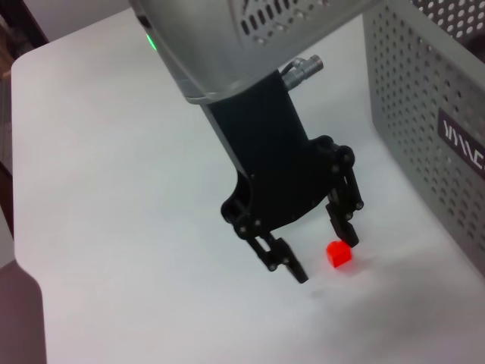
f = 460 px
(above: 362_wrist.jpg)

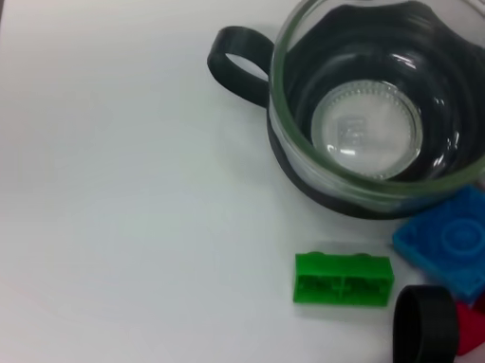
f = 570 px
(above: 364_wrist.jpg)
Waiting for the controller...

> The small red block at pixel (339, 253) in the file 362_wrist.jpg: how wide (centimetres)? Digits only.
1.8
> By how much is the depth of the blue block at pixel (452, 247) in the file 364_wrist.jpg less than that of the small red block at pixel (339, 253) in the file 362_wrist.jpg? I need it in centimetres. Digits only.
14.0
